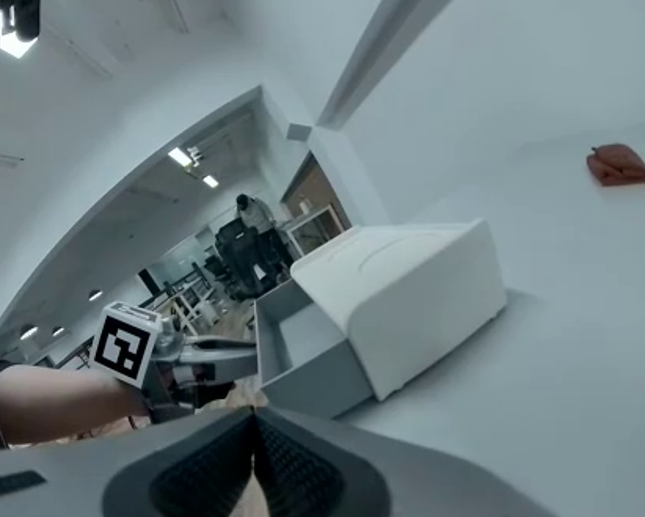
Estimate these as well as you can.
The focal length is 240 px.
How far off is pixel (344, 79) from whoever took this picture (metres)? 1.37
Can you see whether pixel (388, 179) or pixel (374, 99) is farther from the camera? pixel (388, 179)
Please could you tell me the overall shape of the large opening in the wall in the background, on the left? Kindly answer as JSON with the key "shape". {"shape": "arched"}
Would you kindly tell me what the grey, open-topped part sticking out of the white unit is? It is a drawer that has been pulled open.
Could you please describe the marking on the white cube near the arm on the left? It has a black-and-white square pattern that looks like a fiducial marker.
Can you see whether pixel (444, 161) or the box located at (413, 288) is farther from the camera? pixel (444, 161)
